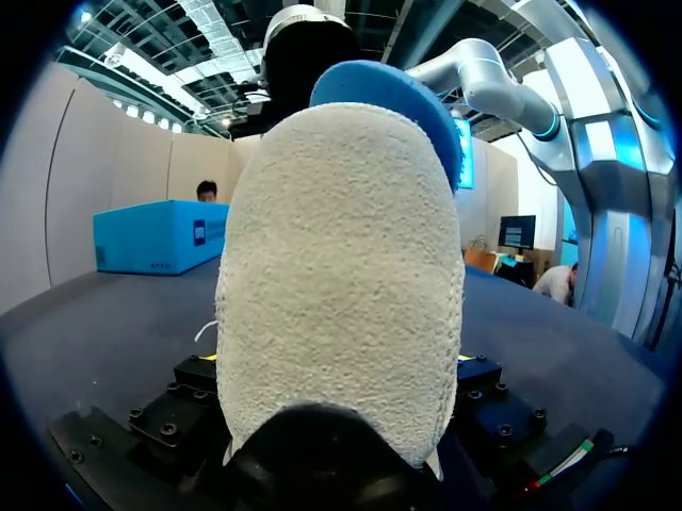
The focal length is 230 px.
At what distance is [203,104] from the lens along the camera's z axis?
3.690 meters

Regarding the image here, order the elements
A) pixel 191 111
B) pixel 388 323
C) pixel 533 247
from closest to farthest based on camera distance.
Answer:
pixel 388 323 → pixel 533 247 → pixel 191 111

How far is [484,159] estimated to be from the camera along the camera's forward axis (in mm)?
2007

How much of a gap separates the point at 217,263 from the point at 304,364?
49.5cm

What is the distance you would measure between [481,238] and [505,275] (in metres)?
0.505

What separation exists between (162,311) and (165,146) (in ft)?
8.119

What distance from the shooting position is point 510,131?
107.28 inches

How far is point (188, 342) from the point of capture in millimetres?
154

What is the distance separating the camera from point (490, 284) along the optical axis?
13.33 inches

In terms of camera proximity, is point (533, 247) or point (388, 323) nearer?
point (388, 323)

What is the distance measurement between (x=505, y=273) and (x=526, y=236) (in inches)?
18.08

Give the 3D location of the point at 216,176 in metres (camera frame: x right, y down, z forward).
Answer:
(-1.447, -1.001, 2.253)

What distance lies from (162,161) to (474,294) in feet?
8.714

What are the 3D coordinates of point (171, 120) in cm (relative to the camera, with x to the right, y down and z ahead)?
(-418.1, -348.4, 359.2)

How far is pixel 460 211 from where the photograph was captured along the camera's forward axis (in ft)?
6.642

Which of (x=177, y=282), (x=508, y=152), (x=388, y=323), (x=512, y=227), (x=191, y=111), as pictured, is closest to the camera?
(x=388, y=323)

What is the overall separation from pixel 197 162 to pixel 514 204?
154.62 inches

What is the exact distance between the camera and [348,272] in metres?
0.042

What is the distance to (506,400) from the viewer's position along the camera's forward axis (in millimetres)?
49

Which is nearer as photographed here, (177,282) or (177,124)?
(177,282)

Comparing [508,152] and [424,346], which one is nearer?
[424,346]

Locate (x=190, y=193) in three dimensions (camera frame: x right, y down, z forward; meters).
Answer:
(-1.663, -0.755, 2.039)

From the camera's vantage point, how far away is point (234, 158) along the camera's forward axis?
91.22 inches
